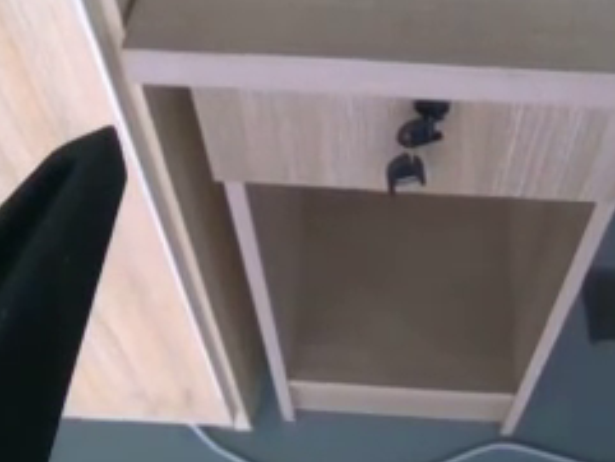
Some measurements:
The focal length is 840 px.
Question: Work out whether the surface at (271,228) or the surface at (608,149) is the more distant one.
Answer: the surface at (271,228)

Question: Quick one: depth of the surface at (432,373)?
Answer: 92.5 centimeters

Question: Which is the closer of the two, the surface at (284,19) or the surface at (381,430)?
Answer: the surface at (284,19)

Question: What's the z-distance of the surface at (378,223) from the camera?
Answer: 102.3 centimeters

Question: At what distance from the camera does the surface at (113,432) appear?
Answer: 104.2 centimeters

